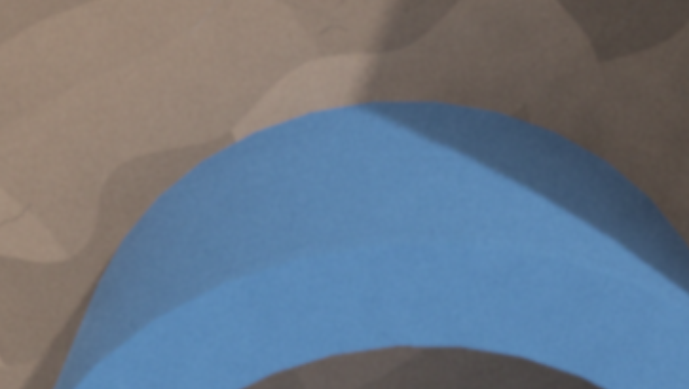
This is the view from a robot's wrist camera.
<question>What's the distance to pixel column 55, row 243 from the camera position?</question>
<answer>16.8cm</answer>
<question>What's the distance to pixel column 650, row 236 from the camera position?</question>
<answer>13.9cm</answer>
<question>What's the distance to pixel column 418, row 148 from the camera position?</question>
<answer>14.2cm</answer>
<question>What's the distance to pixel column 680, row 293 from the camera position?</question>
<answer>12.4cm</answer>
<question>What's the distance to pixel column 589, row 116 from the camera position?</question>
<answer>16.2cm</answer>
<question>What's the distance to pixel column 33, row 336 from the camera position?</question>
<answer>17.4cm</answer>
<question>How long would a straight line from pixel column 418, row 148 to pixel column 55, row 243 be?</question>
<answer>5.9cm</answer>
